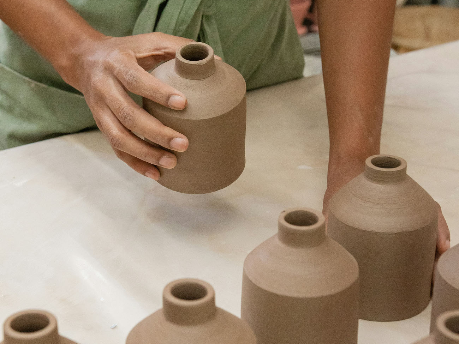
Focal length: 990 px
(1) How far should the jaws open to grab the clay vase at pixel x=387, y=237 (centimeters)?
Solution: 8.1
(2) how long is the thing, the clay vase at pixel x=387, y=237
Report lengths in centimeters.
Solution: 12.7
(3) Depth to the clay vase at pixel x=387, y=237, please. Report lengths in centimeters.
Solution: 75.2
